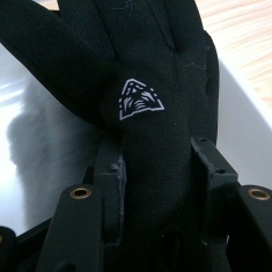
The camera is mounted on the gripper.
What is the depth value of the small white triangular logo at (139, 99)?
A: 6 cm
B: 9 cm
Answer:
B
